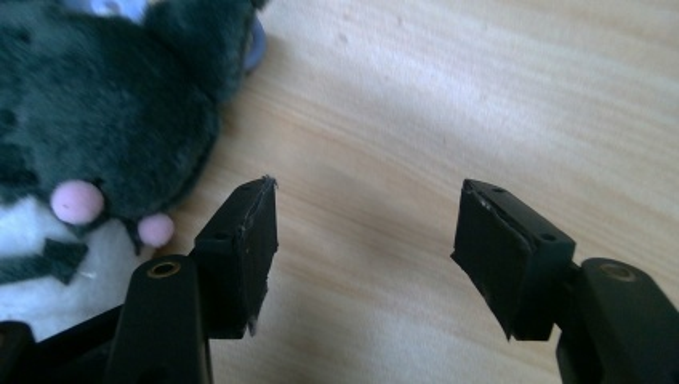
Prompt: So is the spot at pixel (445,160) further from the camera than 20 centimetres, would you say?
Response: No.

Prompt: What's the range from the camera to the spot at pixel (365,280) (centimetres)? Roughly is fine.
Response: About 13 centimetres.

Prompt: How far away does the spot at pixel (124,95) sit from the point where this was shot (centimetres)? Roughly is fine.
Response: About 9 centimetres.

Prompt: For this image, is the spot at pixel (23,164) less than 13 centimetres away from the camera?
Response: Yes.

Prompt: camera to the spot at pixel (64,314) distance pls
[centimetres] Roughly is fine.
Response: About 9 centimetres.

